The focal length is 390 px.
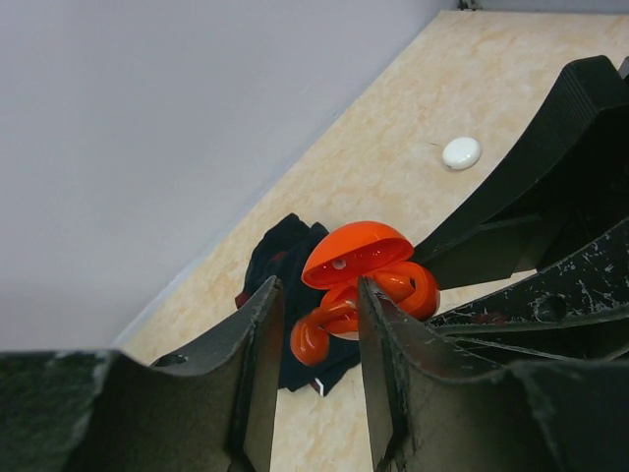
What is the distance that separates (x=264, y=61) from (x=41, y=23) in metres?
0.307

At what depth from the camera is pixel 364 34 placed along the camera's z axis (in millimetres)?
706

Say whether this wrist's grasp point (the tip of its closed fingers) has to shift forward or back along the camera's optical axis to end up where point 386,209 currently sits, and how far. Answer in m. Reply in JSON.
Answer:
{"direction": "forward", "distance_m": 0.407}

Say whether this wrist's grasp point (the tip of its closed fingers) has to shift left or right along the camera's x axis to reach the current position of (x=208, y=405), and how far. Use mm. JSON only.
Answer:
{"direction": "left", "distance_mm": 17}

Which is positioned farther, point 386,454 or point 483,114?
point 483,114

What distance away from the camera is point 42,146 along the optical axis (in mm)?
546

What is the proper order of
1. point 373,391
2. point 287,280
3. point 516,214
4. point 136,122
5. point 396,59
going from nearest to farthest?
point 373,391 < point 516,214 < point 287,280 < point 136,122 < point 396,59

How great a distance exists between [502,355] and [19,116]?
2.107ft

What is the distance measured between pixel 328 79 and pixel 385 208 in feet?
1.011

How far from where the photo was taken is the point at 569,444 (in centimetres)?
3.0

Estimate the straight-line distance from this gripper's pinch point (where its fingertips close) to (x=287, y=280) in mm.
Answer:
331

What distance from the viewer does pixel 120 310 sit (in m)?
0.735

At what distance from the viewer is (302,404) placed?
464 mm

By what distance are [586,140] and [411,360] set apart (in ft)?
0.273

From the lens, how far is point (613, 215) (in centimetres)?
11.9

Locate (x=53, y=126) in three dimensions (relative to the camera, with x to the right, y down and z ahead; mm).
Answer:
(-379, -157, 541)

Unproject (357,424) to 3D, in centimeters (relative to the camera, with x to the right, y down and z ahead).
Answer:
(4.1, 20.4, 41.6)

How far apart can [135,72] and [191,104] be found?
0.092 m

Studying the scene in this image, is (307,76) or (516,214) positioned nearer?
(516,214)

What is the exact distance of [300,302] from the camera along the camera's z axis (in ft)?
1.510

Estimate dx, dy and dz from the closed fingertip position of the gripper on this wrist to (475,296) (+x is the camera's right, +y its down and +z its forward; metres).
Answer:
(0.169, 0.046, 0.270)

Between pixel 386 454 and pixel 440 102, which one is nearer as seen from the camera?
pixel 386 454

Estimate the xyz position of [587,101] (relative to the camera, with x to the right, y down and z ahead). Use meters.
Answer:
(0.071, -0.036, 0.101)

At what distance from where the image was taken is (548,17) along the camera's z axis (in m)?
0.582

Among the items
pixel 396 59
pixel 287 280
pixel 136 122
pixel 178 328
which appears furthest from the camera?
pixel 396 59

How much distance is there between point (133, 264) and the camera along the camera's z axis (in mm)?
703
